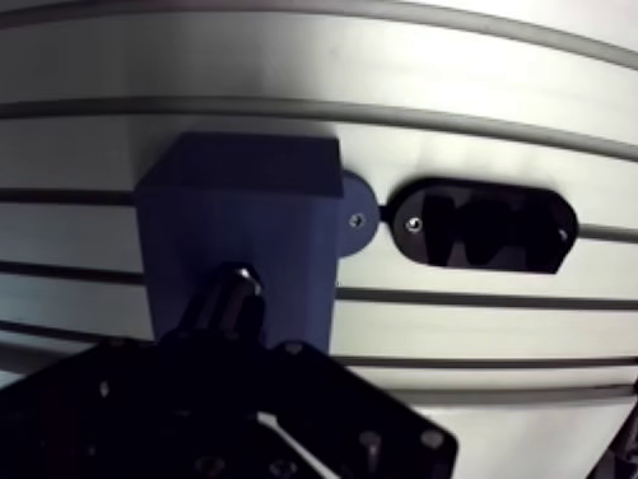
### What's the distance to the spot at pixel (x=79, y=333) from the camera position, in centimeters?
It's about 29.4 cm away.

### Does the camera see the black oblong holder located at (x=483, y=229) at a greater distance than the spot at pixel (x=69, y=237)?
no

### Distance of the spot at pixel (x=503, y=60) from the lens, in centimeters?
20.6 cm, roughly.

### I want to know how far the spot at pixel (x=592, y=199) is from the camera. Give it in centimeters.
23.8 cm, roughly.

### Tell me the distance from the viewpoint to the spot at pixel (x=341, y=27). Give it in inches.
The camera is 7.9 in from the spot at pixel (x=341, y=27).

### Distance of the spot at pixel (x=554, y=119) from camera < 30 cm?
yes

